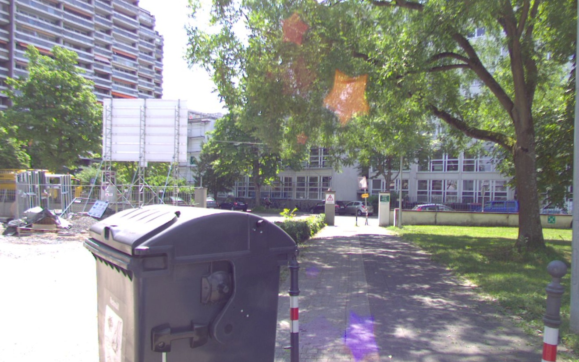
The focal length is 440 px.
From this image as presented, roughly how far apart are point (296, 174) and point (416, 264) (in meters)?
45.7

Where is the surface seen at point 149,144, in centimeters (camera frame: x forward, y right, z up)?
(2540, -798, 203)

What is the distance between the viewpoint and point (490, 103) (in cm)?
1369

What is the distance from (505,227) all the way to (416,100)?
40.2ft

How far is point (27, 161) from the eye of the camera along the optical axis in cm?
5347

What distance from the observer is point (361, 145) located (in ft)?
60.0

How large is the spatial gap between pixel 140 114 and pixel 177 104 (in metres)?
2.19

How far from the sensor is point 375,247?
38.5 feet

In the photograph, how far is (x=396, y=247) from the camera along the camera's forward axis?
39.4 ft

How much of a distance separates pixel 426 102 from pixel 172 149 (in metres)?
16.3

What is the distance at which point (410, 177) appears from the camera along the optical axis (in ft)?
176

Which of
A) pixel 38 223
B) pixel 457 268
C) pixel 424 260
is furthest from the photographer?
pixel 38 223

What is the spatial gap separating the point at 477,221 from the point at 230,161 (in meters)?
25.3

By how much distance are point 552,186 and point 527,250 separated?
15.3 feet

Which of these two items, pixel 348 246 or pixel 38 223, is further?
pixel 38 223

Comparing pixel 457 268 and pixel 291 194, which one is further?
pixel 291 194

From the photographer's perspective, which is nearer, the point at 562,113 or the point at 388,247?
the point at 388,247

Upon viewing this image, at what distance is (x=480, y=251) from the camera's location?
10.5m

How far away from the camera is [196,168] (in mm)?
51736

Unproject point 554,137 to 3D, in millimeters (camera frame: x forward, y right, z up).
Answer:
(13923, 8553, 1371)

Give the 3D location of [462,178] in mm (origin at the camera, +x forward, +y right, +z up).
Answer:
(51825, 20776, 297)

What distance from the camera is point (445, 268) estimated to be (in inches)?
325

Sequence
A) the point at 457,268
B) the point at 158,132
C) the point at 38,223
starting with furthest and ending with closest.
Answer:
the point at 158,132 > the point at 38,223 > the point at 457,268
